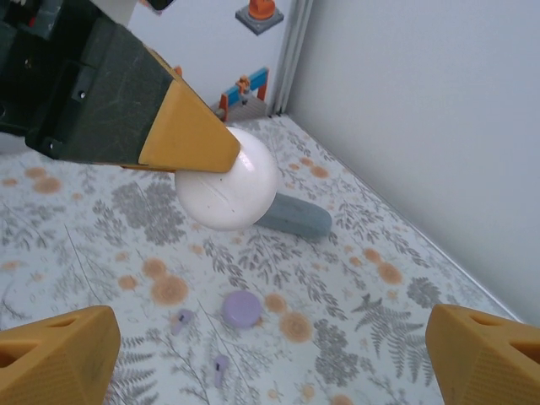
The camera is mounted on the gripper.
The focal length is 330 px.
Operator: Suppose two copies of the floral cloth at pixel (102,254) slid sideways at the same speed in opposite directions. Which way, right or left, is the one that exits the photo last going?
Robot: Right.
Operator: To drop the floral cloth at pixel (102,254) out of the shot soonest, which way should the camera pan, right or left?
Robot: Right.
